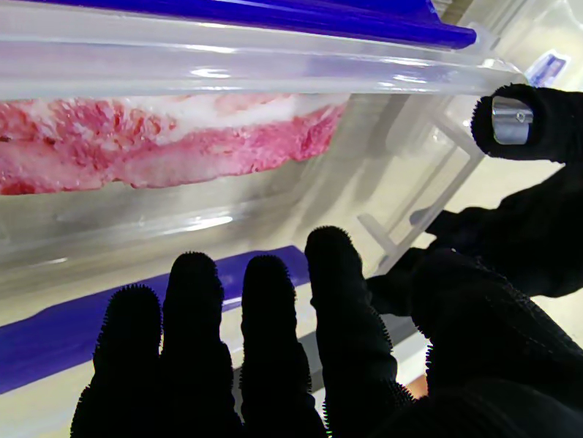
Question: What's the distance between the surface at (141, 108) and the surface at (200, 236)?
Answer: ~11 centimeters

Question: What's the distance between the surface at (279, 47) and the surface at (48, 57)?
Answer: ~5 centimeters

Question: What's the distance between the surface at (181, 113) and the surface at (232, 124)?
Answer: ~2 centimeters

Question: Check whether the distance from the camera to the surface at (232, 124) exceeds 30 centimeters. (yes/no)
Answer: no

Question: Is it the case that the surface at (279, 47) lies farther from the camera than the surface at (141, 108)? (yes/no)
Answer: no

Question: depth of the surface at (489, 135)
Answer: ~12 centimeters

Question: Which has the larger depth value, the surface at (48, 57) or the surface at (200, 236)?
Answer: the surface at (200, 236)

